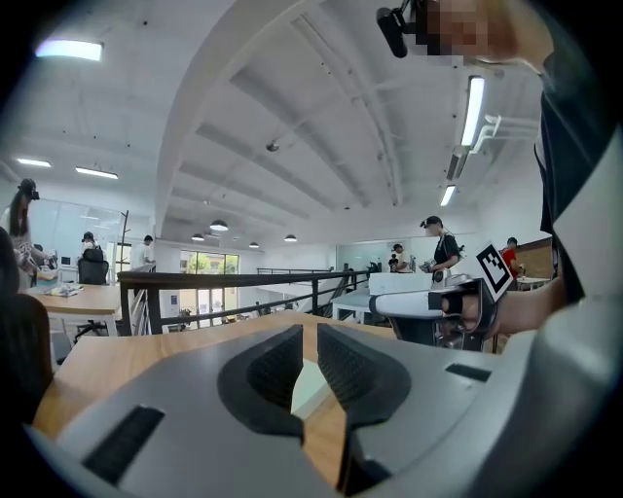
Query: Please report the distance between the lens and pixel [228, 269]. I need it in metres.
Result: Roughly 7.01m.
Query: Is pixel [280, 118] nearer to the point the photo was taken from than pixel [199, 160]?
Result: Yes.
Query: I want to know how far pixel [352, 128] is from the camera. I need it in metres.
Result: Roughly 2.34m.
Query: I'm trying to figure out how much farther back pixel [203, 211] is than pixel [268, 172]. Any idea? I need it in metres.
Result: Roughly 1.43m.
Query: Compute the depth of pixel [306, 192] in camera coordinates. I need it in metres.
Result: Roughly 4.85m.
